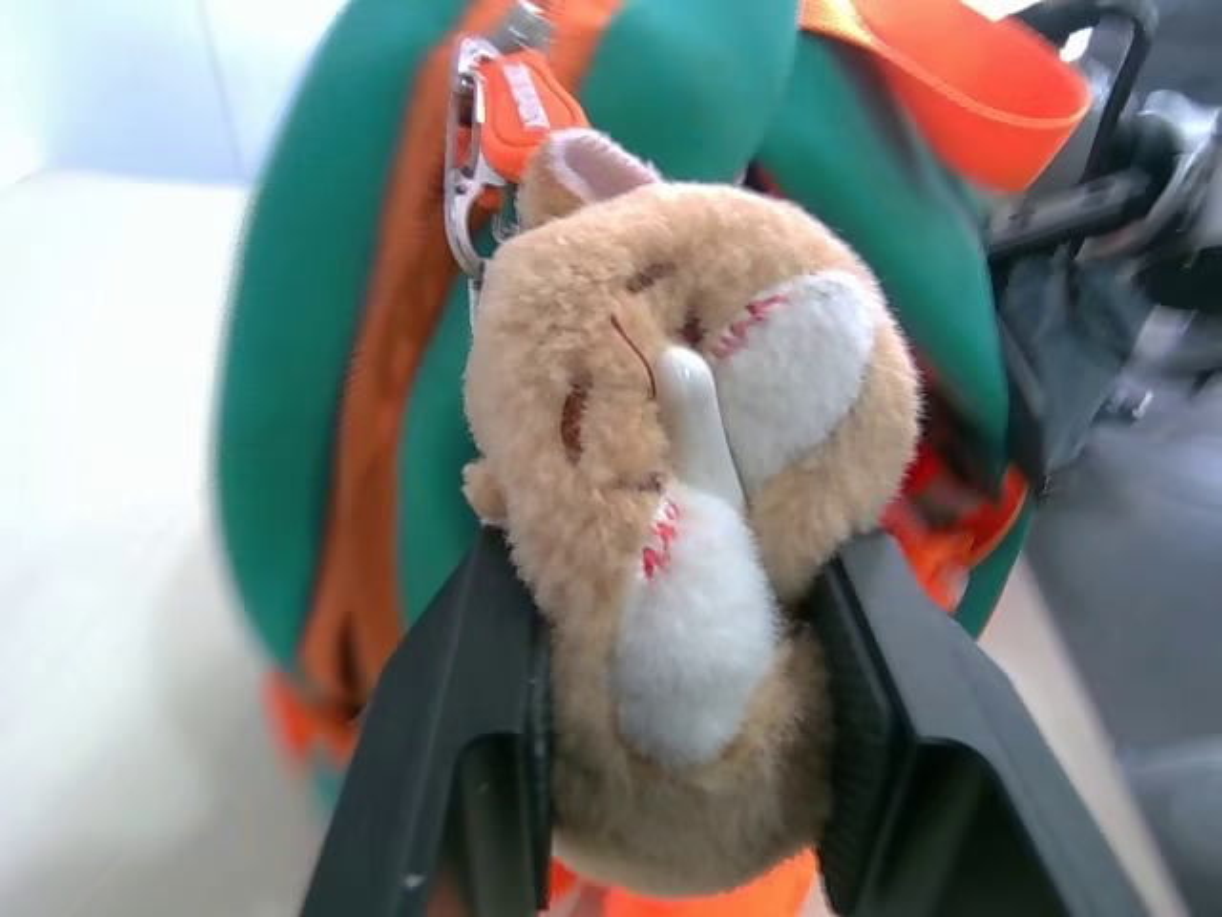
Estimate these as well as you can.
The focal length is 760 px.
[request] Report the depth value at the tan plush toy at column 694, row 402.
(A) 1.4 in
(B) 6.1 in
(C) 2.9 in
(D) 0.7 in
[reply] (C) 2.9 in
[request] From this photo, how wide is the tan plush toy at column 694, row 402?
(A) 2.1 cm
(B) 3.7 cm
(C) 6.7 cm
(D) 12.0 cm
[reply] (B) 3.7 cm
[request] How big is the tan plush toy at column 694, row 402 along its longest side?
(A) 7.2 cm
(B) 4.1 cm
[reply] (A) 7.2 cm
